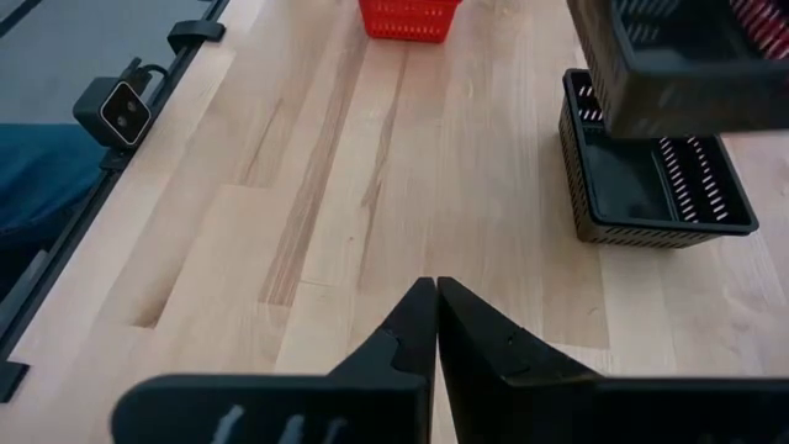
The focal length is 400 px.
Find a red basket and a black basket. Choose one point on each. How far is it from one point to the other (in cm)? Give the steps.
Red basket: pixel (398, 19), depth ≈ 41.7 cm
Black basket: pixel (658, 196), depth ≈ 34.3 cm
Gap in the image plane ≈ 29.5 cm
Depth gap = 41.7 - 34.3 = 7.4 cm
Distance = sqrt(gap in the image plane^2 + depth gap^2) = sqrt(29.5^2 + 7.4^2) = 30.4 cm
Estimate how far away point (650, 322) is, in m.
0.29
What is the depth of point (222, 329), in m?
0.28
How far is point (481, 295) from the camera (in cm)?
30.0
